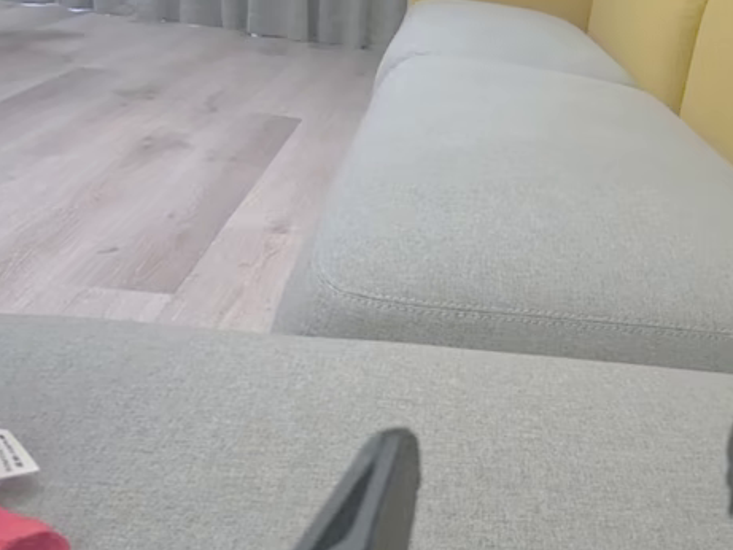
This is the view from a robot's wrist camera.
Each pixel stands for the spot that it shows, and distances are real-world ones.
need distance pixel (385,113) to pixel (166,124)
130.6 cm.
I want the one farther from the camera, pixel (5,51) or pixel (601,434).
Pixel (5,51).
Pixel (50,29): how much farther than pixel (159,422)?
298.9 cm.
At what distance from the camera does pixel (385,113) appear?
111.4 cm.
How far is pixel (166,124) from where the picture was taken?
229.4 cm.
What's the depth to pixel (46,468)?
34.7 cm.
